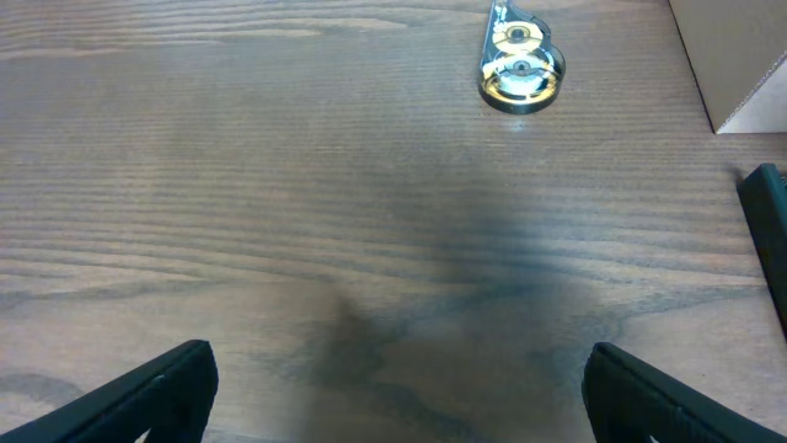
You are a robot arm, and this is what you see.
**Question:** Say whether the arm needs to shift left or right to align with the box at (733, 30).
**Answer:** right

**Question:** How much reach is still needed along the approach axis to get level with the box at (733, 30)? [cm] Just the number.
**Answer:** 13.5

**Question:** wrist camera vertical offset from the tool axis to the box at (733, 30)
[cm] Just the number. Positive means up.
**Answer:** 7.1

